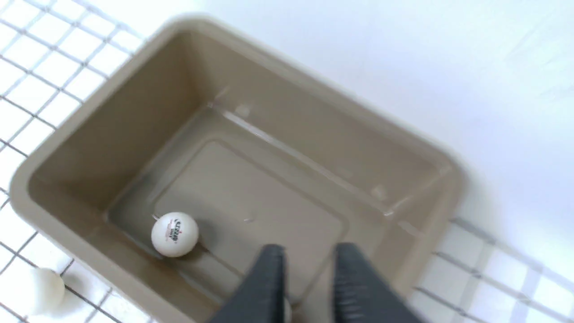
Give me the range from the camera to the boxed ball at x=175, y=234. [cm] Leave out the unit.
35.6

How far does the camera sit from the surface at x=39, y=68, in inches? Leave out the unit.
17.8

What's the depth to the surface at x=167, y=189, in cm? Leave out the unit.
40.0

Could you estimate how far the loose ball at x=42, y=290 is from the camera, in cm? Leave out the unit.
34.9

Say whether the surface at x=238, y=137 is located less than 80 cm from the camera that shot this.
yes

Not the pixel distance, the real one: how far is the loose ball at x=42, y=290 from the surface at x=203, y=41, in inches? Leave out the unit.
10.1

